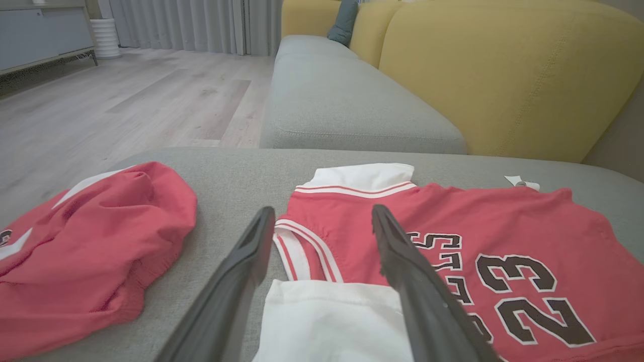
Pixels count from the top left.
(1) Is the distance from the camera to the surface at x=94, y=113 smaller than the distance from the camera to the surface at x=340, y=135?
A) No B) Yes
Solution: A
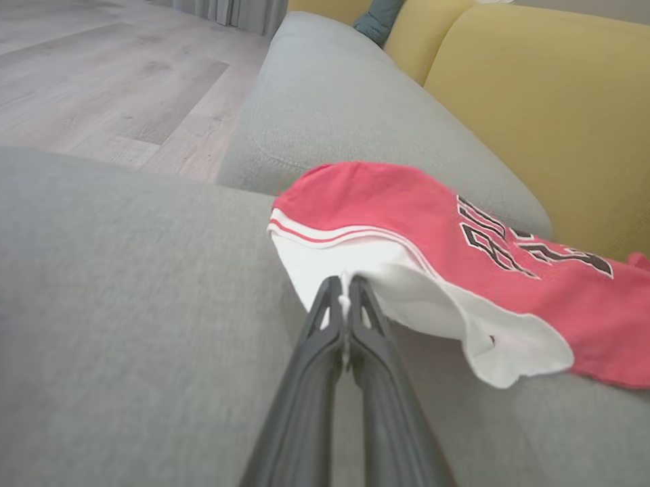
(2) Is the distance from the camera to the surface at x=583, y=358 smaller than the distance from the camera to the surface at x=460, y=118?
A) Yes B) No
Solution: A
